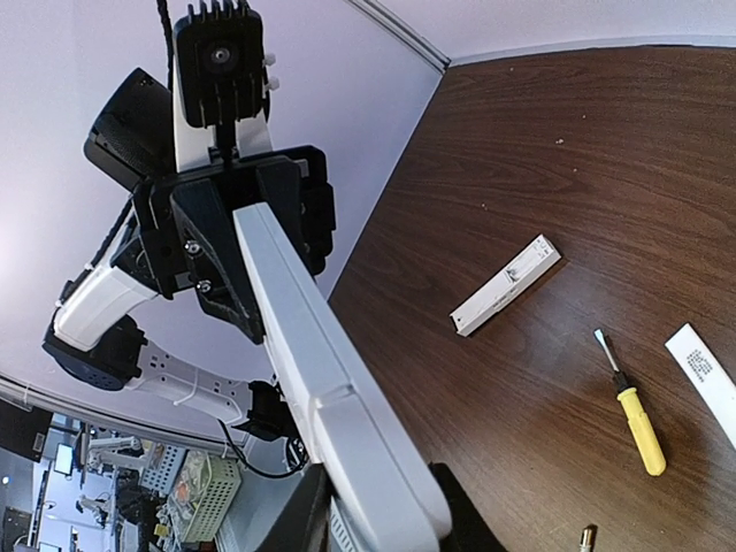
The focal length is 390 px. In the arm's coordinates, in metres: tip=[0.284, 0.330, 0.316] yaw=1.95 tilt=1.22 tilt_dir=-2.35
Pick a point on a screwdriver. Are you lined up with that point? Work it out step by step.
Screwdriver: at (639, 424)
Spot straight below the gripper: (642, 466)
Gap right in the picture ~ 0.008 m
Gap up in the picture ~ 0.036 m
Picture right, in the arm's axes = (cos(yaw), sin(yaw)) = (cos(1.95), sin(1.95)) = (-0.370, 0.929)
Picture up, in the arm's axes = (-sin(yaw), cos(yaw)) = (-0.929, -0.370)
Move = gap right * picture right + gap up * picture up = 0.008 * (-0.370, 0.929) + 0.036 * (-0.929, -0.370) = (-0.036, -0.006) m
New position = tip + move = (0.284, 0.330) + (-0.036, -0.006) = (0.248, 0.324) m
Distance to move = sqrt((-0.036)**2 + (-0.006)**2) = 0.036 m
Lined up (within 0.02 m)? 0.036 >= 0.02, so no
